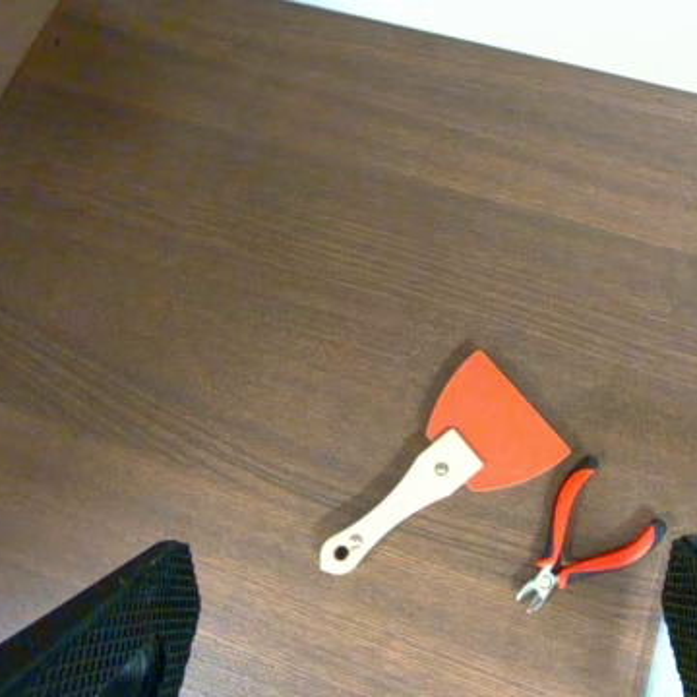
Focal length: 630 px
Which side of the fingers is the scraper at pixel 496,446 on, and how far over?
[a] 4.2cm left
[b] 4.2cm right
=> [b]
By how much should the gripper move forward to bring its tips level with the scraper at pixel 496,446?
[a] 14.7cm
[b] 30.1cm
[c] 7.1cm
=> [b]
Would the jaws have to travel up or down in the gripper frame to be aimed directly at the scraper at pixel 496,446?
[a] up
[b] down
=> [b]
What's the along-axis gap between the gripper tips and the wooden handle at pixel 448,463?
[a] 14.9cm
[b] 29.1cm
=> [b]
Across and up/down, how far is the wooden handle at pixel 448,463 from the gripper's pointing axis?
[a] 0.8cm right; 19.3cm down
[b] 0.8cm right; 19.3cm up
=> [a]
